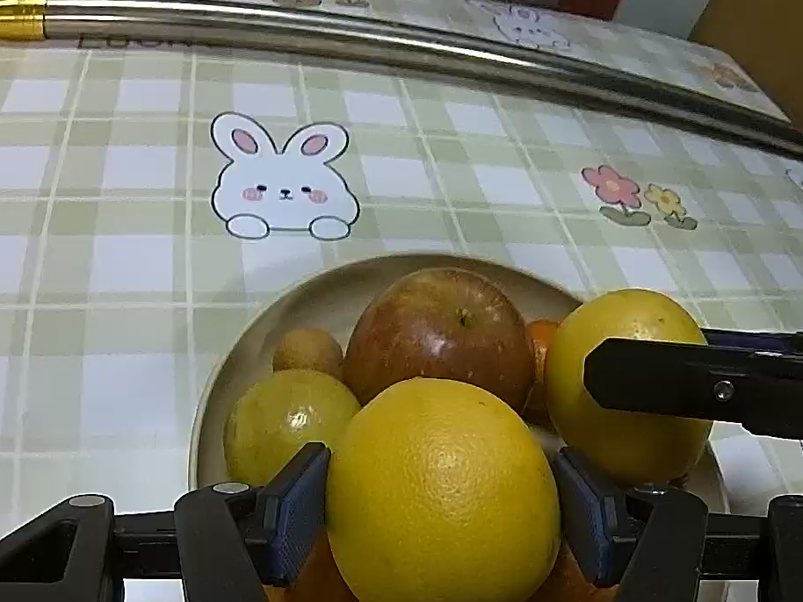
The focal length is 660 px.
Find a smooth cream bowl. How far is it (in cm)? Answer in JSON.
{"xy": [241, 361], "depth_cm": 20.4}
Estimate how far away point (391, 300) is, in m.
0.198
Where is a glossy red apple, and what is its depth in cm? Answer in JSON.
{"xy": [443, 339], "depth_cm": 19.0}
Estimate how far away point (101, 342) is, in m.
0.215
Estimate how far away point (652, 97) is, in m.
0.464
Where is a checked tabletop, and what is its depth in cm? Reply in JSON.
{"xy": [12, 255], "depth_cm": 22.3}
